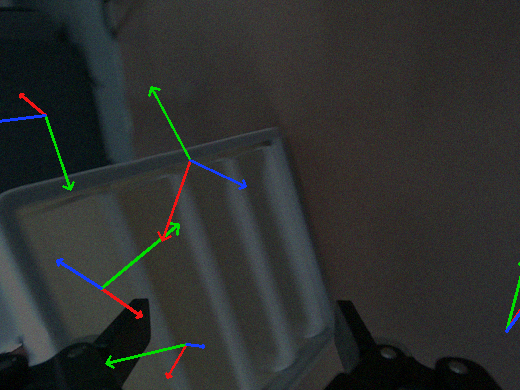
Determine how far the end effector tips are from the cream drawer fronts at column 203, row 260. Around 146 mm to the cream drawer fronts at column 203, row 260.
